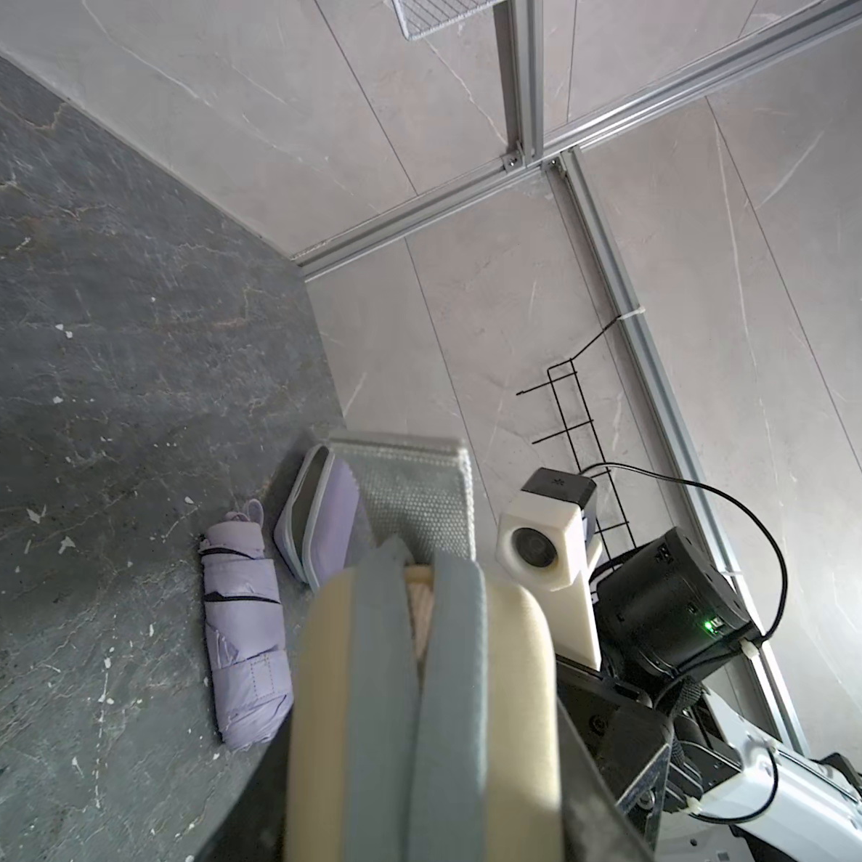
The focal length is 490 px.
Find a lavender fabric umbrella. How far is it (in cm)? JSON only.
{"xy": [246, 637], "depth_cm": 37.7}
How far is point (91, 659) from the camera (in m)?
0.293
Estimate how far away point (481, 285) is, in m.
0.816
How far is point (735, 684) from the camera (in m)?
0.689
